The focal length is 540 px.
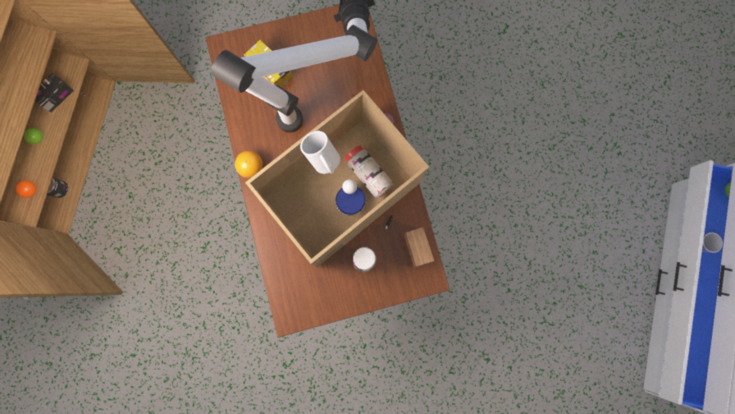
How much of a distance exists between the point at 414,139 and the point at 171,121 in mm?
1034

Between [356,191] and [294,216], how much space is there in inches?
7.53

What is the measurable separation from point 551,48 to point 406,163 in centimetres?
125.8

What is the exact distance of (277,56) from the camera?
1086 mm

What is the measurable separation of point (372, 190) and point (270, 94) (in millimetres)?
417

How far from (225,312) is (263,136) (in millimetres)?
906

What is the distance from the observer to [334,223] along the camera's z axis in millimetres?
1544

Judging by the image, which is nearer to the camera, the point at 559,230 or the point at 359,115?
the point at 359,115

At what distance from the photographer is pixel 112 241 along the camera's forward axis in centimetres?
220.7

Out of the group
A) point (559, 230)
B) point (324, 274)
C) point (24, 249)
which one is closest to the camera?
point (324, 274)

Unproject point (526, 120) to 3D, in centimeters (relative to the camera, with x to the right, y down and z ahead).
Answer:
(68.3, -37.2, 231.8)

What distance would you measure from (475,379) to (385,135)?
118.0cm

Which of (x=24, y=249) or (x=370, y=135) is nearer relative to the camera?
(x=370, y=135)

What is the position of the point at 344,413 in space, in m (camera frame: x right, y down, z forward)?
(-0.089, 0.814, 2.124)

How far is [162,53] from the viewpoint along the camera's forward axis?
202.2 cm

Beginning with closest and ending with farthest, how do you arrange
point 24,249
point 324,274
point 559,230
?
point 324,274, point 24,249, point 559,230

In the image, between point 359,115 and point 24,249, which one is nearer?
point 359,115

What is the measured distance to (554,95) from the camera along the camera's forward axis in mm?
2337

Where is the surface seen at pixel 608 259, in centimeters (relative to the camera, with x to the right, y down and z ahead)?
(99.9, 22.0, 223.5)

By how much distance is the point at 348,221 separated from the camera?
60.85 inches

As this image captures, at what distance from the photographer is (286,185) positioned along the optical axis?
155.8 cm

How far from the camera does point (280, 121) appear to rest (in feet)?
5.093

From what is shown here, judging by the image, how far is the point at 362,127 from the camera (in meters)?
1.588
